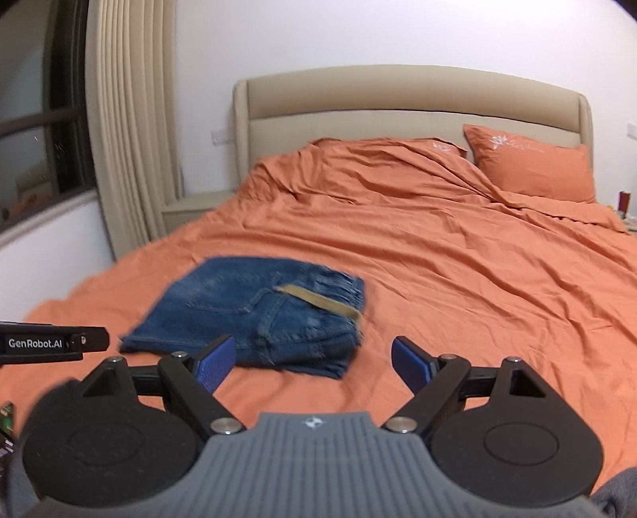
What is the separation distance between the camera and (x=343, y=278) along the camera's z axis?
0.478 m

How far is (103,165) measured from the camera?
1058 mm

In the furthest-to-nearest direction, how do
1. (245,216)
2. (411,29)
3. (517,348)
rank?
1. (411,29)
2. (245,216)
3. (517,348)

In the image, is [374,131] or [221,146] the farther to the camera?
[221,146]

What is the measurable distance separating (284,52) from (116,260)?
139.4 cm

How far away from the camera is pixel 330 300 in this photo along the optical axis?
41.6 centimetres

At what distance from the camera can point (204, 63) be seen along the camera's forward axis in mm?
1385

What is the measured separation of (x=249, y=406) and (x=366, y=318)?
0.729ft

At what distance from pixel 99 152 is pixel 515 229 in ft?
5.417

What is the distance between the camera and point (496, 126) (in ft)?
3.682

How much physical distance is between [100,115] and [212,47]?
815mm

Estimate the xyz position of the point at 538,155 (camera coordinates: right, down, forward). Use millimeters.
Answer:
(959, -489, 948)

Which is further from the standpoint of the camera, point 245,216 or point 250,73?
point 250,73

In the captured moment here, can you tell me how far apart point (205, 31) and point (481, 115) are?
1638mm

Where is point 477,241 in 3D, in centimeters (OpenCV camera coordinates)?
(38.3, -6.5, 63.1)

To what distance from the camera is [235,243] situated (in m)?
0.698

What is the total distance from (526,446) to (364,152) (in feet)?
3.736

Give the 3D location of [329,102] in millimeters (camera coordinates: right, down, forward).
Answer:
(66, -805, 1285)

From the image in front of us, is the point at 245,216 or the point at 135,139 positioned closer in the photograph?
the point at 245,216

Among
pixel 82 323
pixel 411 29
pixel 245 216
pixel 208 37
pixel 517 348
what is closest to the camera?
pixel 517 348

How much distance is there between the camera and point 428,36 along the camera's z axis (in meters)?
1.069

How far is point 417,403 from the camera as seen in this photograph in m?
0.066

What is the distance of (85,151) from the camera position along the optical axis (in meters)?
1.113
